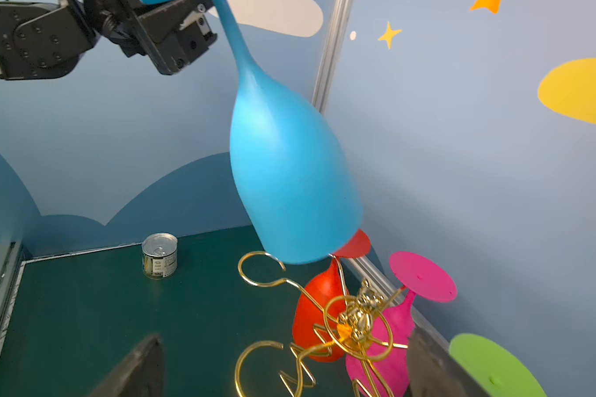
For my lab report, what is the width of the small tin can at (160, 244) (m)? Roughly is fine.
0.07 meters
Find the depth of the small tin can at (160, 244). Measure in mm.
671 millimeters
